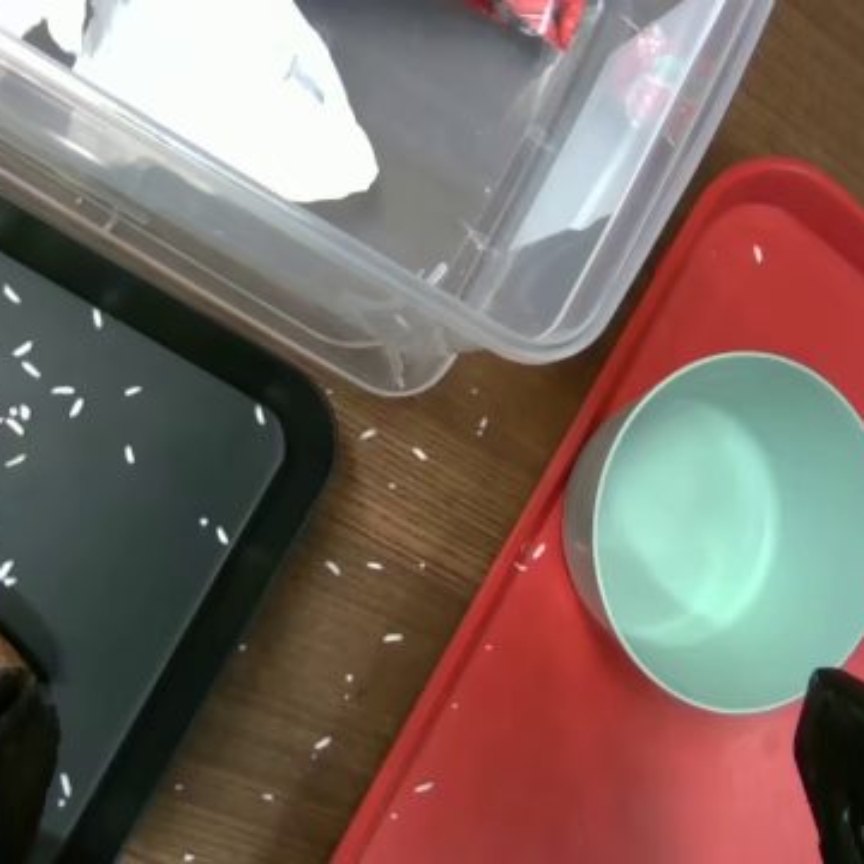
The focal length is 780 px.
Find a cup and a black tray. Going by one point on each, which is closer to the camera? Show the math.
Cup: at (726, 505), depth: about 30.8 cm
Black tray: at (128, 608), depth: about 24.5 cm
Comparison: 24.5 < 30.8
Closer: black tray
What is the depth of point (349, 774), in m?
0.266
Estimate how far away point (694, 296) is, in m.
0.308
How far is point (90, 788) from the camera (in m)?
0.241
